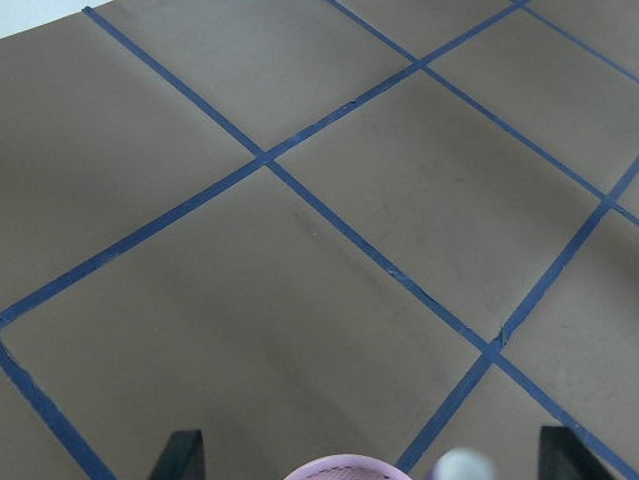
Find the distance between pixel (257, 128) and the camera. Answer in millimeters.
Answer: 508
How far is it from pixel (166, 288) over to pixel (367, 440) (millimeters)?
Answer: 167
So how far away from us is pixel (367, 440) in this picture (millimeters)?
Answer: 368
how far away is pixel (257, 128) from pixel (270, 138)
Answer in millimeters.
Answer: 15
